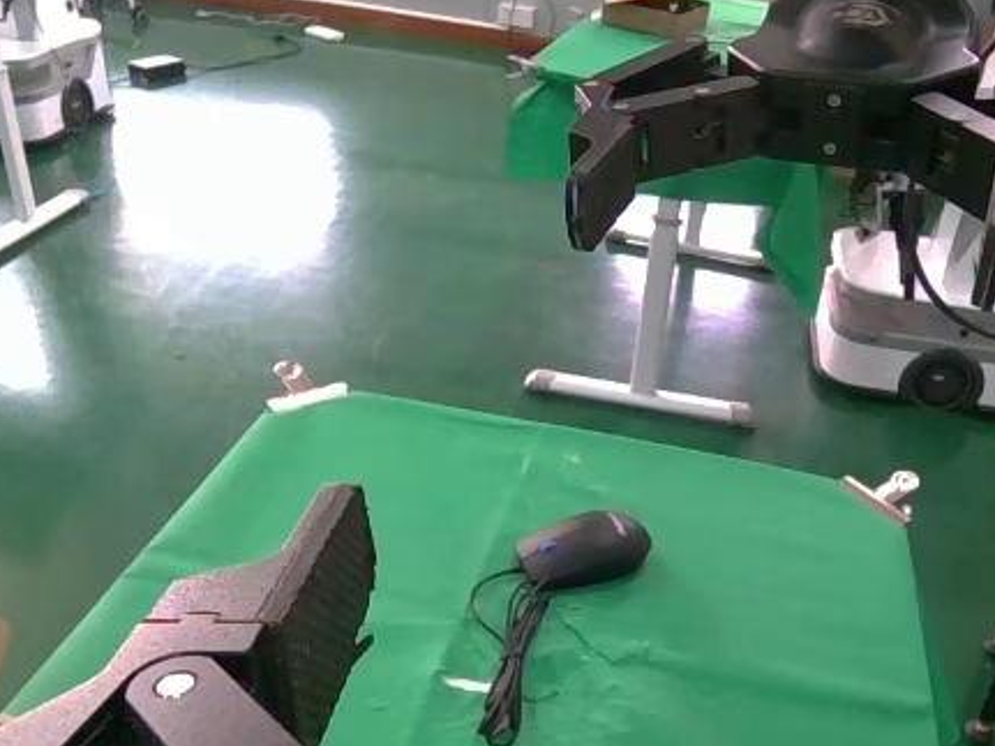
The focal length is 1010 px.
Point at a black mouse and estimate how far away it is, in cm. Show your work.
Location: (592, 548)
Opposite edges: (521, 562), (650, 536)
Size in pixels = sqrt((650 - 521)^2 + (562 - 536)^2) = 132 px
Physical size ≈ 9.9 cm
Depth = focal length * physical size / size in pixels = 1010 * 9.9 / 132 = 75.8 cm
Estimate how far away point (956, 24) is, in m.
0.342
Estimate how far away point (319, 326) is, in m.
2.405
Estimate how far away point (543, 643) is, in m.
0.697
